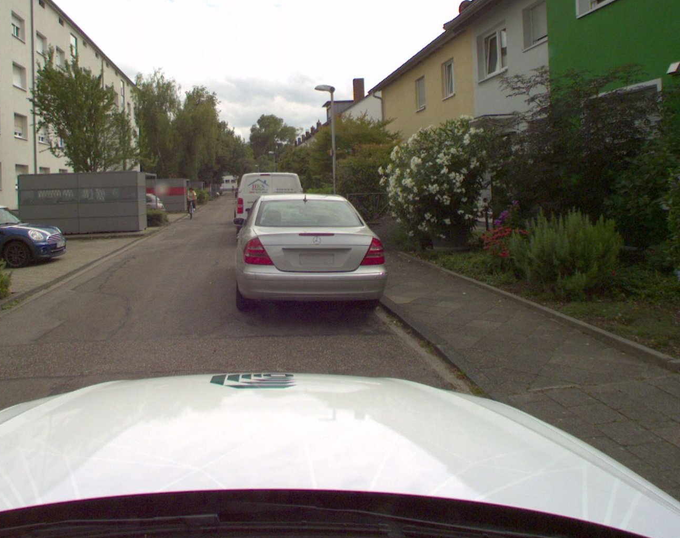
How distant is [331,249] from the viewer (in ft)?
18.8

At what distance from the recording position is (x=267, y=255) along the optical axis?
5575mm

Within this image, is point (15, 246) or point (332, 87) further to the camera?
point (332, 87)

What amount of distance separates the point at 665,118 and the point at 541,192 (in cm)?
178

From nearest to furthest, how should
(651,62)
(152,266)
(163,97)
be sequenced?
(651,62)
(152,266)
(163,97)

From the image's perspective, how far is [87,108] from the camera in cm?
2033

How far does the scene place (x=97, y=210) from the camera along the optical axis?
57.7 feet

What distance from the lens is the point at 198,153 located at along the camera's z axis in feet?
152

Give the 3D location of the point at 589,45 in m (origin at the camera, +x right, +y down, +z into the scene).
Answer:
(4.46, -4.07, 9.76)

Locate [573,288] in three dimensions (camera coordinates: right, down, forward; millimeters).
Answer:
(2462, 147, 6255)

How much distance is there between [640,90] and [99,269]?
1016cm

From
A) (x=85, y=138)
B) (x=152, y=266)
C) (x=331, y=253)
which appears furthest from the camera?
(x=85, y=138)

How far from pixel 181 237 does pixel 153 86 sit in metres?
37.1

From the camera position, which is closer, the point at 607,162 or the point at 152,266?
the point at 607,162

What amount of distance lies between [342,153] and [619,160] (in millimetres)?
12161

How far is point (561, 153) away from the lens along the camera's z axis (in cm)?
829

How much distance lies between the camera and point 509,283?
24.2 ft

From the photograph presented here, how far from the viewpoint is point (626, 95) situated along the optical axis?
8.22 metres

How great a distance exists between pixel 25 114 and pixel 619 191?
94.5 feet

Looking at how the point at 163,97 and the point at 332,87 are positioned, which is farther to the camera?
the point at 163,97

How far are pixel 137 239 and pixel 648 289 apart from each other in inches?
541

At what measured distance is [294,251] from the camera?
224 inches

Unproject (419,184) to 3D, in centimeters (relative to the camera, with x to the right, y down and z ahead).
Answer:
(134, -151, 939)
